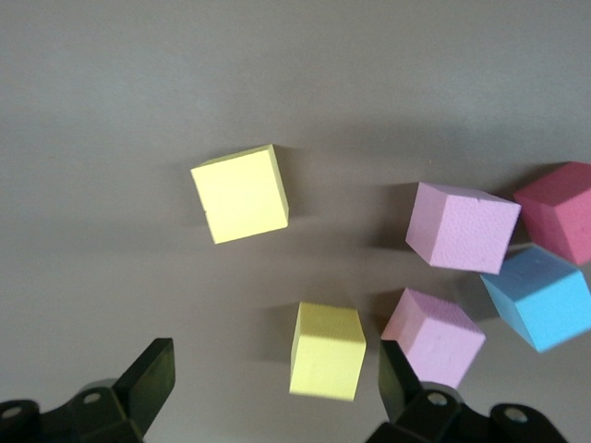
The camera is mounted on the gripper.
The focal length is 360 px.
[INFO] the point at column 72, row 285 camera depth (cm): 36.2
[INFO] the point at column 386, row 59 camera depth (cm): 30.7
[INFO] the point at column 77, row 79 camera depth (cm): 30.6
